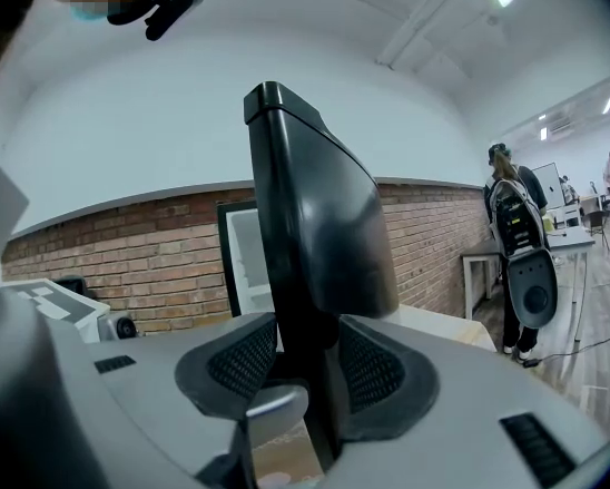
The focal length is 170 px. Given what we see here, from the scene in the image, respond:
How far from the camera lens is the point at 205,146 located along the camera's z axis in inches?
24.33

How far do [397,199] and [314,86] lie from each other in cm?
95.6

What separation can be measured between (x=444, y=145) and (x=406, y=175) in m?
0.913

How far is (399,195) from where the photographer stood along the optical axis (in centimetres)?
108.2

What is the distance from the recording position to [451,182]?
1180 millimetres

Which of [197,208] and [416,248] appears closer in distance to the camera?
[197,208]

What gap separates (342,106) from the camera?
0.865 m

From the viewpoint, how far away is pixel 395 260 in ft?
3.334

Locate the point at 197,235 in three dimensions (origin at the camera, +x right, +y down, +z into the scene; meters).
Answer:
(-0.508, -0.036, 0.717)

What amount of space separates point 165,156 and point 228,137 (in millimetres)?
306

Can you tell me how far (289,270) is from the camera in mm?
103

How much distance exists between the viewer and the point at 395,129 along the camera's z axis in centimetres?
99.7

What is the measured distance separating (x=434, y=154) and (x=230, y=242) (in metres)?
1.703

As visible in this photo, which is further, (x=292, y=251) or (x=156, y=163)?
(x=156, y=163)

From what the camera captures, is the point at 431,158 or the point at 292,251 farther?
the point at 431,158

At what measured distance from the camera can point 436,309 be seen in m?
1.124

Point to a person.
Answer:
(532,184)

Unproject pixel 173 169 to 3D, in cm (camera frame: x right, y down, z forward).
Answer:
(-57.1, -31.2, 57.3)
